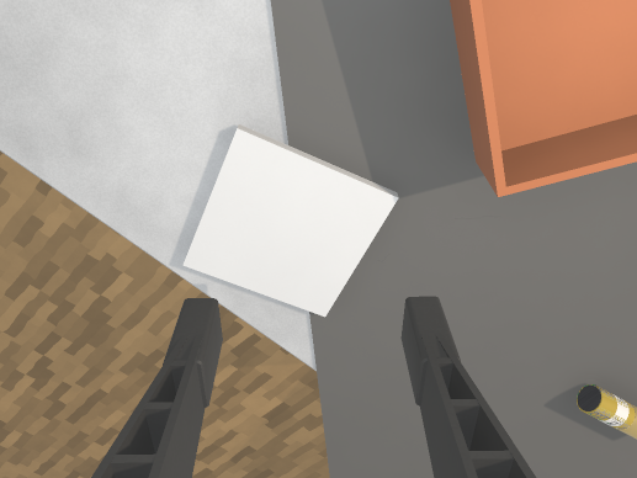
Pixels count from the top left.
Going by depth from the camera, is the battery near x=624, y=417 the nearer one relative to the tile near x=286, y=223?
a. Yes
b. No

b. No

Is the point at x=157, y=281 or is the point at x=585, y=53 the farther one from the camera?
a. the point at x=585, y=53
b. the point at x=157, y=281

b. the point at x=157, y=281

Any idea how far the battery near x=624, y=417 is from the point at x=178, y=170?
a. 0.23m
b. 0.44m

a. 0.23m

In this picture, how far from the camera is the point at x=62, y=341?
a. 0.73m
b. 1.25m

b. 1.25m

Work out how far the point at x=178, y=170 is from the camera's viewpoint.
a. 0.09m
b. 0.20m

b. 0.20m

I'd like the distance from the camera to the point at x=589, y=362.
a. 0.49m
b. 0.12m
c. 0.25m

c. 0.25m

